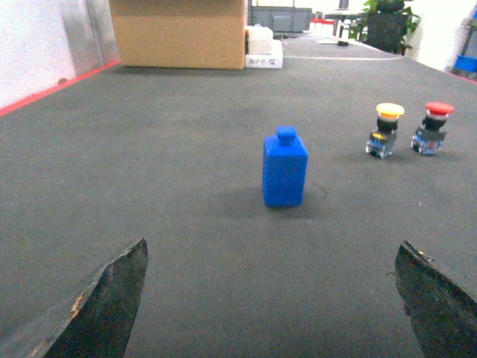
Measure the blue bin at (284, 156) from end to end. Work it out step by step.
Physical span: about 9.6 cm
Endpoints: (283, 206), (286, 126)
Span in pixels = sqrt((286 - 283)^2 + (206 - 126)^2) = 80 px
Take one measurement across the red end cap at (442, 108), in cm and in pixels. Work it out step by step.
Physical span: about 4.1 cm
Endpoints: (426, 108), (454, 108)
Span in pixels = 454 - 426 = 28 px
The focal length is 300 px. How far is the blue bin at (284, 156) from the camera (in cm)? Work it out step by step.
Distance = focal length * physical span / span in pixels = 300 * 9.6 / 80 = 36.0 cm
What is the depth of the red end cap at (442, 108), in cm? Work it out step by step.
Distance = focal length * physical span / span in pixels = 300 * 4.1 / 28 = 43.9 cm
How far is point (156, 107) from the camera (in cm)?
71.4
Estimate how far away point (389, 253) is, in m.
0.31
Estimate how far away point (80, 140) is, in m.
0.54
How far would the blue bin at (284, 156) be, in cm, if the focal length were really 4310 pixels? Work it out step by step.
Distance = focal length * physical span / span in pixels = 4310 * 9.6 / 80 = 517.2 cm
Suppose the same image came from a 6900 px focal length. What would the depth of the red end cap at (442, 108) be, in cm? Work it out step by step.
Distance = focal length * physical span / span in pixels = 6900 * 4.1 / 28 = 1010.4 cm
